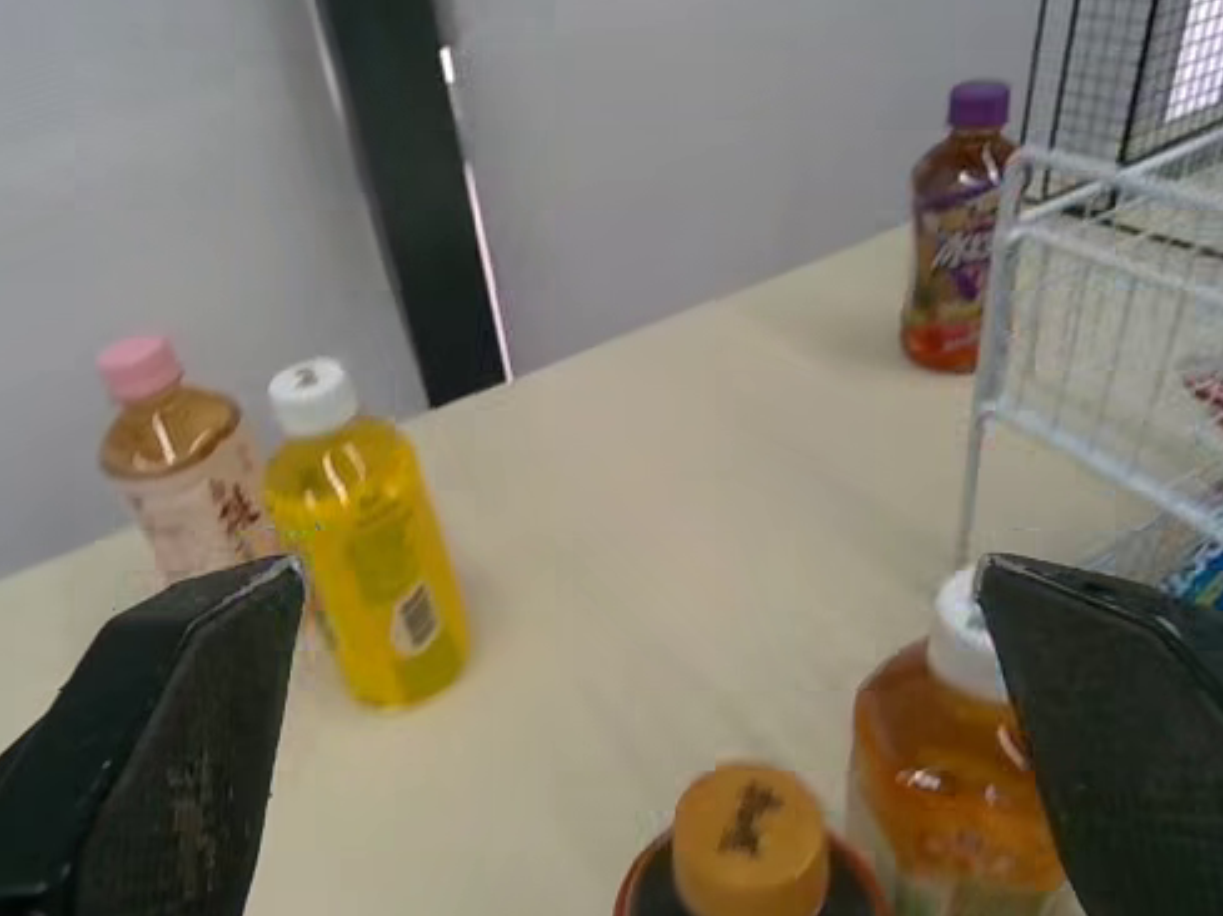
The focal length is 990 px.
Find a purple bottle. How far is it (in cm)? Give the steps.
Pixel: (956, 231)
Opposite edges: (925, 369), (979, 81)
Apparent size = sqrt((979 - 925)^2 + (369 - 81)^2) = 293 px
Physical size ≈ 15.7 cm
Depth = focal length * physical size / apparent size = 990 * 15.7 / 293 = 53.0 cm
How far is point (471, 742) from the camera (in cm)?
41.7
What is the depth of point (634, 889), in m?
0.22
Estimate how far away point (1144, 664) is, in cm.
7.5
